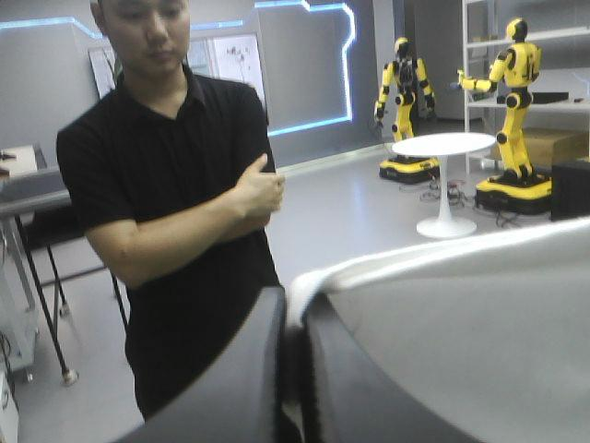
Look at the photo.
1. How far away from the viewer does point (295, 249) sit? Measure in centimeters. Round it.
Around 357 centimeters.
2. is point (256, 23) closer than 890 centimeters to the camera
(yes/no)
yes
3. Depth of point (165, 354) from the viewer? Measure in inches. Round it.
Roughly 40 inches from the viewpoint.
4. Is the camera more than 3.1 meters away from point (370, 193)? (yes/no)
yes
